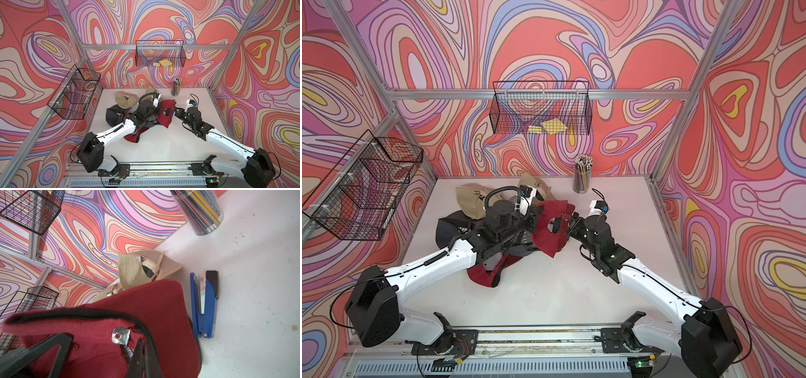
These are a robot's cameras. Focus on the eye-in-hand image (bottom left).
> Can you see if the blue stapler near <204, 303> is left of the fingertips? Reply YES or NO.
NO
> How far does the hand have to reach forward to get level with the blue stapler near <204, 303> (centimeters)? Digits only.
13.7
